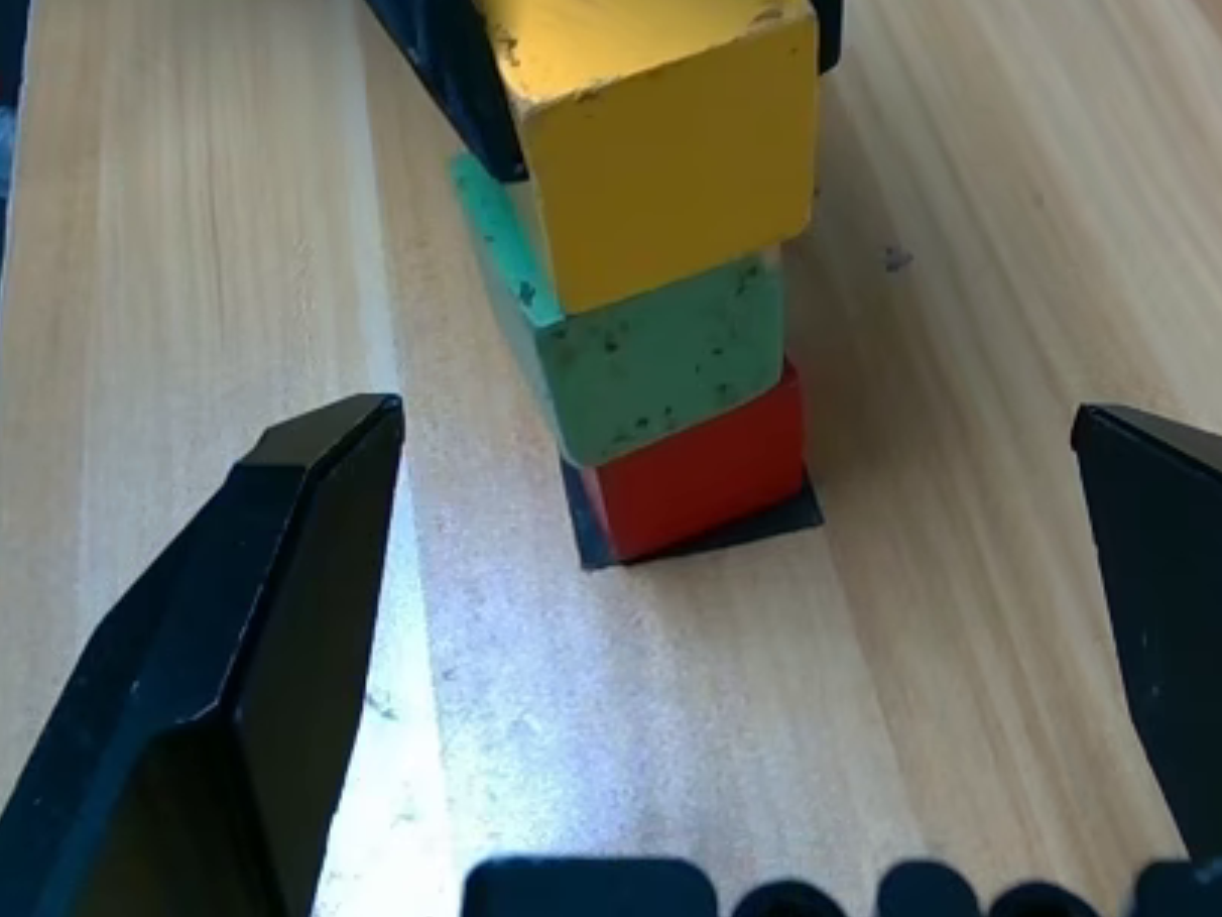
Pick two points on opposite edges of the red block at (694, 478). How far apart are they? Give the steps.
Physical size ≈ 4.3 cm
Opposite edges: (598, 527), (803, 423)
Size in pixels = √((803 − 598)² + (527 − 423)²) = 230 px
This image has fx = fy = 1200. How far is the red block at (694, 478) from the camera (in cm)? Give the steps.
Distance = focal length × physical size / size in pixels = 1200 × 4.3 / 230 = 22.4 cm
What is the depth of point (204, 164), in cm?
30.5
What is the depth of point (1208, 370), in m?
0.250
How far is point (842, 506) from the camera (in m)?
0.242
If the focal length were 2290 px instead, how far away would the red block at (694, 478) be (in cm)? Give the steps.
Distance = focal length × physical size / size in pixels = 2290 × 4.3 / 230 = 42.8 cm
